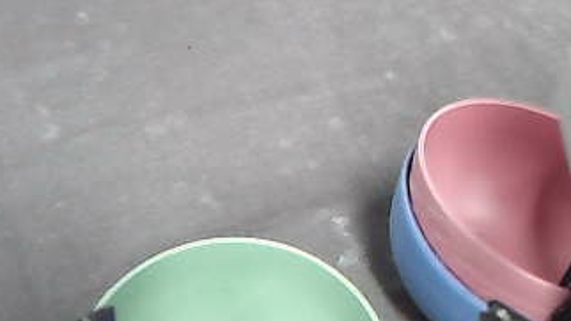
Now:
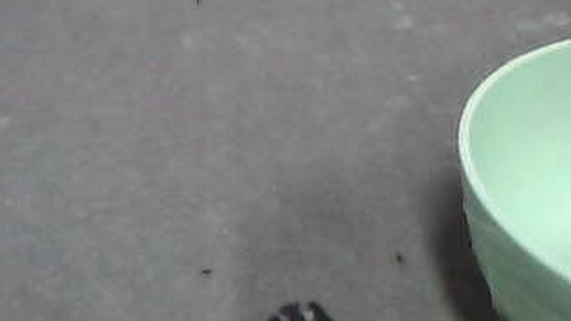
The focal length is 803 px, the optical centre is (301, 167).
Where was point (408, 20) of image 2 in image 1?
[54, 130]
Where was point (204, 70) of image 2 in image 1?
out of view
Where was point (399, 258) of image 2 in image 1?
out of view
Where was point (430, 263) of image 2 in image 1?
out of view
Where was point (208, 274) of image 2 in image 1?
out of view
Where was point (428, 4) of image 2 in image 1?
[71, 106]
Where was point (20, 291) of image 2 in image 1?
out of view
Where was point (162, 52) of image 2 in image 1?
out of view
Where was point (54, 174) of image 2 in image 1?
out of view
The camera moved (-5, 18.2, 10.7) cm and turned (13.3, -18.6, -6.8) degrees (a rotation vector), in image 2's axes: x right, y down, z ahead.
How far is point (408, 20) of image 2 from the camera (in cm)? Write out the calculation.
In image 1: (54, 130)
Lens distortion: small
Without the rotation = (54, 130) rotated by (-13.3, 18.6, 6.8) degrees = (316, 304)
Parallax in y = 304 − 20 = 284 px
Pixels from centre = 304 − 167 = 137 px
Depth = (focal length × move down − pixels from centre × move ahead) / parallax = (803 × 18.2 − 137 × 10.7) / 284 = (14614.6 − 1465.9) / 284 = 13148.7 / 284 = 46.3 cm
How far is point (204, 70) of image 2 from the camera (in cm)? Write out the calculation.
In image 1: out of view, so can't triangulate
Depth by eye ≈ 42.5 cm
